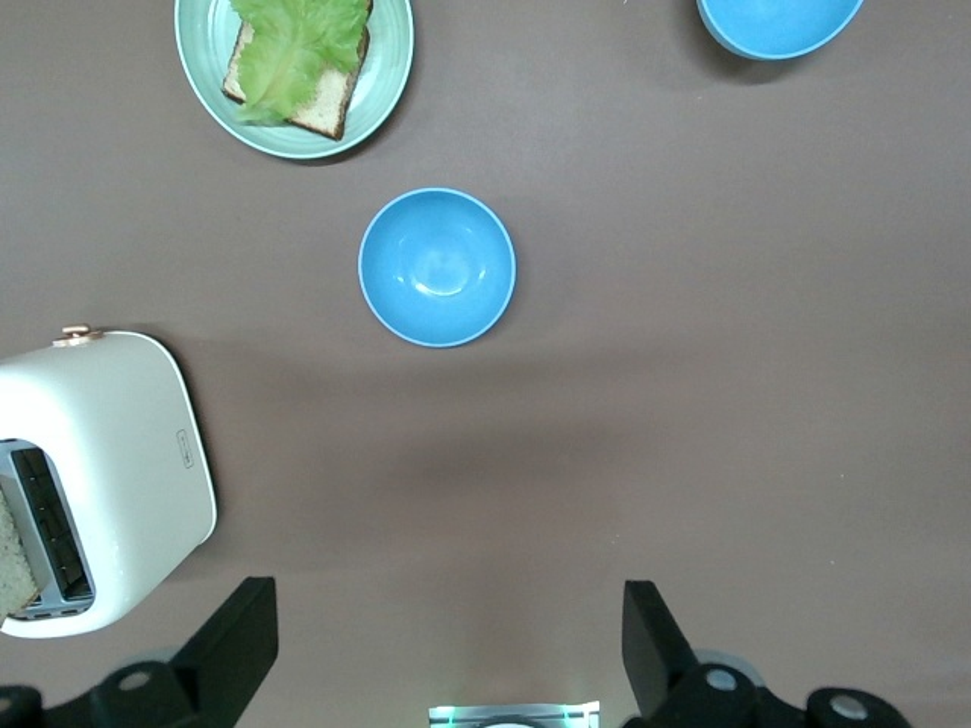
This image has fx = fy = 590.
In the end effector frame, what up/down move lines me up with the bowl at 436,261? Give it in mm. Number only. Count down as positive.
-128
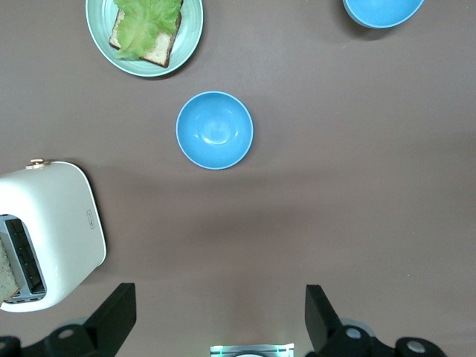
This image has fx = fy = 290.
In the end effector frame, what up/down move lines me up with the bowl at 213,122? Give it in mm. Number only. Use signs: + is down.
-139
